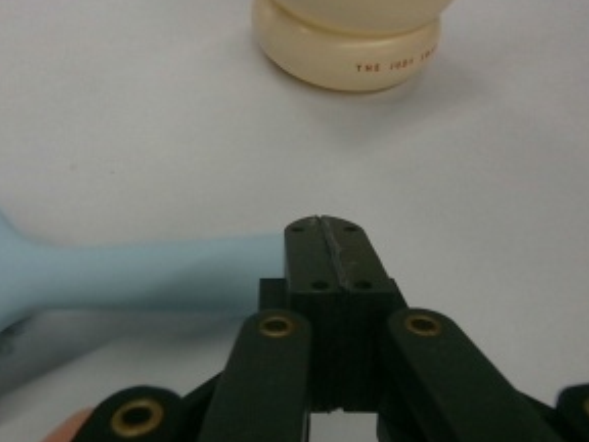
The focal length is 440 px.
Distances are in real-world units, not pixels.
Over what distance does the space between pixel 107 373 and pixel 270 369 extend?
3.90 inches

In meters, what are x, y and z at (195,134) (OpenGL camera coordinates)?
(-0.047, 0.041, -0.209)

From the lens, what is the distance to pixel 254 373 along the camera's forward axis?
6.1 cm

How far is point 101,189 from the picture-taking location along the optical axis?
0.183 meters

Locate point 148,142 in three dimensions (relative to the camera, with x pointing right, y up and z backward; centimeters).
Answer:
(-6.8, 3.6, -20.3)

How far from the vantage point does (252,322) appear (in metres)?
0.072

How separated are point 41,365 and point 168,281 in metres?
0.050

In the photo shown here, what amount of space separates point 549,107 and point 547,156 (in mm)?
44

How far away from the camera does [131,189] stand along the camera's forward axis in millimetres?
185

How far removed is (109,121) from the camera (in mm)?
208

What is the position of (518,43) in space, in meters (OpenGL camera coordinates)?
(0.146, 0.115, -0.290)

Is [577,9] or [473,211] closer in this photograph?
[473,211]

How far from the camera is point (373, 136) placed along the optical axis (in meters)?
0.221

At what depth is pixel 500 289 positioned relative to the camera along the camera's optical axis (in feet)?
0.572

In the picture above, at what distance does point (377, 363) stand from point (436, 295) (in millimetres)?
100

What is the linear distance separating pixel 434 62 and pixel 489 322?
0.168m

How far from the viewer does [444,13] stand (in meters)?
0.306

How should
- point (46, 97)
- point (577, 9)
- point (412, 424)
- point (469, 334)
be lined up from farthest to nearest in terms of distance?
point (577, 9) > point (46, 97) > point (469, 334) > point (412, 424)

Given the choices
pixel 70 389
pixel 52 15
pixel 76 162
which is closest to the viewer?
pixel 70 389

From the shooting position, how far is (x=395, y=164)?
21.0 centimetres

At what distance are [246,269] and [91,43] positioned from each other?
19.3 cm

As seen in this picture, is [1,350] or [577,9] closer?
[1,350]

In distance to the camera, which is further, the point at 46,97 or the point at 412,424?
the point at 46,97
